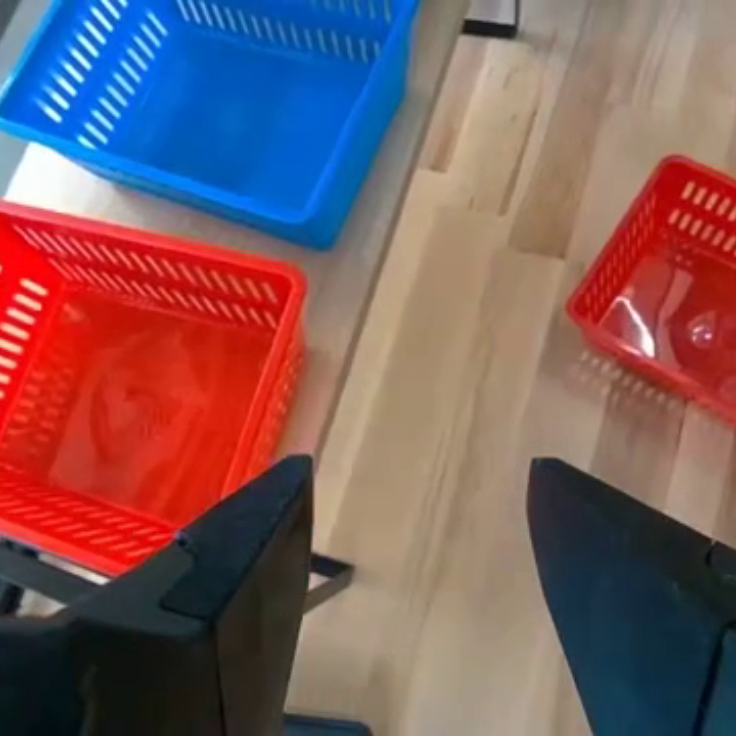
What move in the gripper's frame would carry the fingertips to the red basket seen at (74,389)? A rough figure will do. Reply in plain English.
Measured from the fingertips in gripper coordinates, the red basket seen at (74,389) lies 14 centimeters left, 5 centimeters down and 18 centimeters forward.

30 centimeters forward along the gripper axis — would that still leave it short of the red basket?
no

